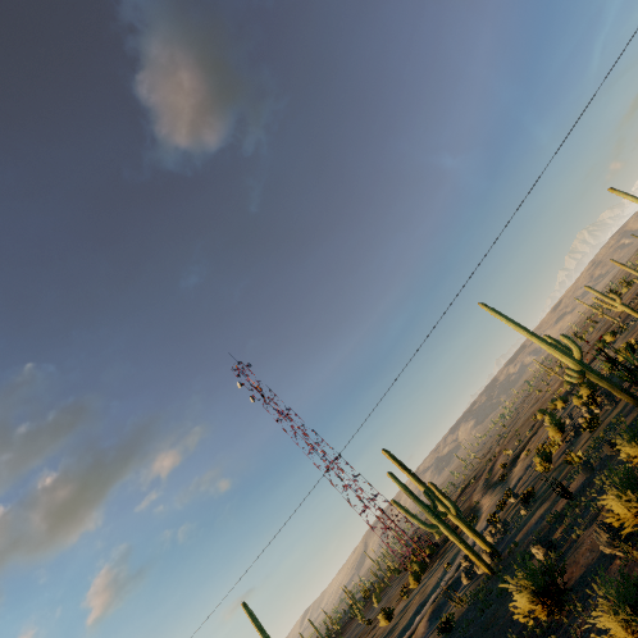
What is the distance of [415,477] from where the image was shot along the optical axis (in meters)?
31.7

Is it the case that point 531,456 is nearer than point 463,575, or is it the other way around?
point 463,575

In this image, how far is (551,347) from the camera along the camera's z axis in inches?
1009

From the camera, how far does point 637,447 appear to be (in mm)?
17104

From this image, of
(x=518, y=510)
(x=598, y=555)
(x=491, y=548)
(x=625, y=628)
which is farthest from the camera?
(x=518, y=510)

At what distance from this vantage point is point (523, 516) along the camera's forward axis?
1196 inches

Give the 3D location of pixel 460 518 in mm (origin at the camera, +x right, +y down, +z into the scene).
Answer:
(9936, 13909, 29981)

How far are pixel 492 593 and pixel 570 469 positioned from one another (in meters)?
11.0

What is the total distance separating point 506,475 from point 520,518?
43.7m

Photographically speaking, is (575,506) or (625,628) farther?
(575,506)

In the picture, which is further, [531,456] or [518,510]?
[531,456]

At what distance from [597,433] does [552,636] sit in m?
21.0

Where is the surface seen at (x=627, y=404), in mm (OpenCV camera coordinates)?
(21228, 5768, 29268)

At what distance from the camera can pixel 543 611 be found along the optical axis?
15.1 meters

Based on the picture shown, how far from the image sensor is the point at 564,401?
67025 millimetres

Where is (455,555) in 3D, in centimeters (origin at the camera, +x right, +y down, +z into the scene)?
(1686, 2909, 5303)

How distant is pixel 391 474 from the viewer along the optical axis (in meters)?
29.3

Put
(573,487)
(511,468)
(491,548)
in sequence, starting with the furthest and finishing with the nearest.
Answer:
(511,468) > (491,548) > (573,487)

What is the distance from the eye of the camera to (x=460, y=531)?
227ft

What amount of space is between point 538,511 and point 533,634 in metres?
14.4

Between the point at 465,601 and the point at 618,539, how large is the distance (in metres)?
16.6

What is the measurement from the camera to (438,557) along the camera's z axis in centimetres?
6752

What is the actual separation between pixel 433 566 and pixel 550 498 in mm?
44402
